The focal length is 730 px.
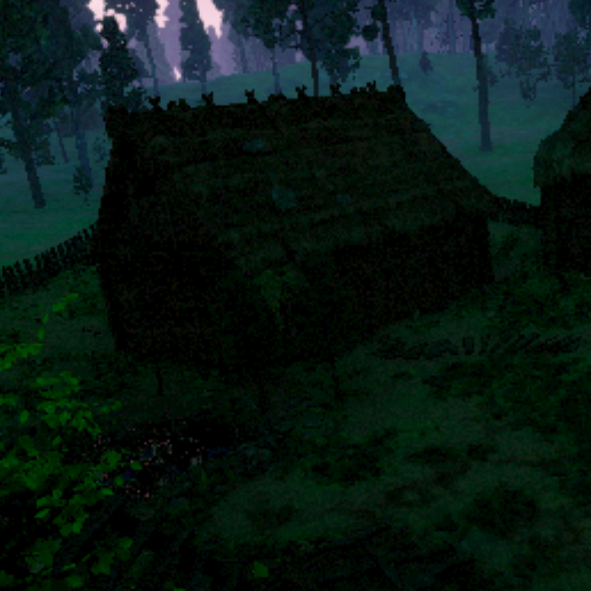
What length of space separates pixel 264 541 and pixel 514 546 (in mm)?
3416

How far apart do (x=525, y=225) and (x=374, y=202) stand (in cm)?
1171

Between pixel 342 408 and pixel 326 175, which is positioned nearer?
pixel 342 408

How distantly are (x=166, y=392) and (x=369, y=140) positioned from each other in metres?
11.9

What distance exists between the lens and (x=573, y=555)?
28.3 feet

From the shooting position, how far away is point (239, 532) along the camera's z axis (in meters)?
11.2

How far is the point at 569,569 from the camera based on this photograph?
8.35 metres

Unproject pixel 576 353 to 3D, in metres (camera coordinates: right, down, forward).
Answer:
(6.82, 1.43, 17.04)

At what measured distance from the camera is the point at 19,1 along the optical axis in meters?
70.5

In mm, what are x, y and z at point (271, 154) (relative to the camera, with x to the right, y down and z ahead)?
(-637, -4448, 24947)

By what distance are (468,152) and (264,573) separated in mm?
80660

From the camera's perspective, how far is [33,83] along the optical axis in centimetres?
7262

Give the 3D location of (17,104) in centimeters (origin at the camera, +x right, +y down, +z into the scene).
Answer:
(-2579, -1750, 7588)

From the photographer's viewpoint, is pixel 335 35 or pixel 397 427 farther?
pixel 335 35

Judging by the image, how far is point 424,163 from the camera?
28353mm

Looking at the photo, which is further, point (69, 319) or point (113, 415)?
point (69, 319)

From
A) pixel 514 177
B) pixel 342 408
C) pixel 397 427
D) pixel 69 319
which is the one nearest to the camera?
pixel 397 427

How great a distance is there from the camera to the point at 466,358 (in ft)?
63.0

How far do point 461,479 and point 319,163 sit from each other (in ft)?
54.0

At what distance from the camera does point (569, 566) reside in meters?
8.40

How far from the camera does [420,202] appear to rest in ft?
86.9

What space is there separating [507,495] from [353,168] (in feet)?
57.2

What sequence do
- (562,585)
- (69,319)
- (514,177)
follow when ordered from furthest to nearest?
(514,177) → (69,319) → (562,585)
